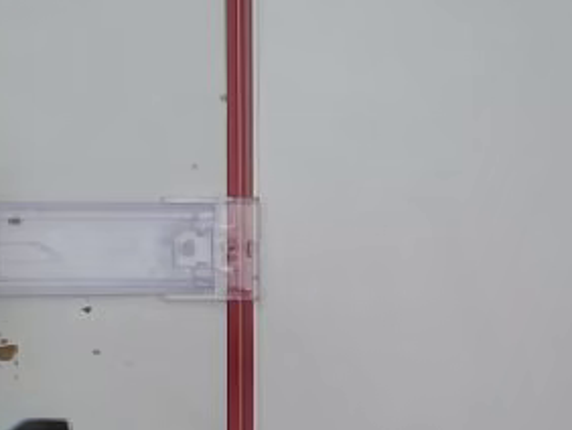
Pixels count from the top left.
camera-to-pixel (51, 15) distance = 38 cm
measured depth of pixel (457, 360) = 38 cm
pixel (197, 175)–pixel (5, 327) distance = 9 cm
